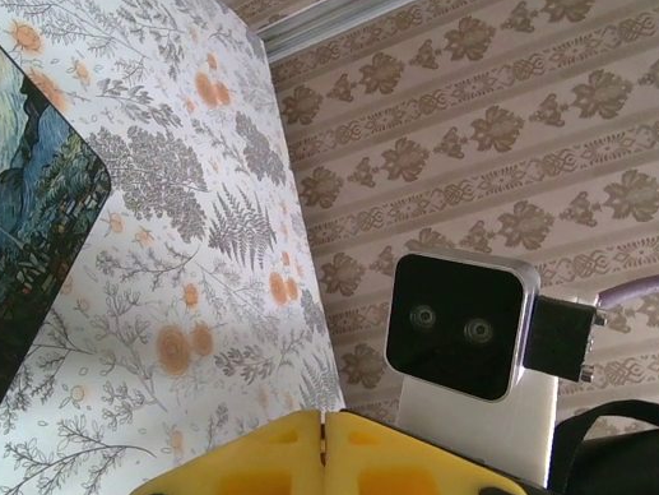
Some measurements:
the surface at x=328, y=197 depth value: 78.4 cm
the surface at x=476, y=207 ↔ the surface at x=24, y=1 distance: 57.2 cm
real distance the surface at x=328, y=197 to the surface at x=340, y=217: 3.9 cm
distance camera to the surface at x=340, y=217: 77.5 cm
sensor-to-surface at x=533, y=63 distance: 69.7 cm
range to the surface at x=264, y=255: 57.5 cm
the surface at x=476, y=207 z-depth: 70.8 cm
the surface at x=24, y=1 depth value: 33.1 cm
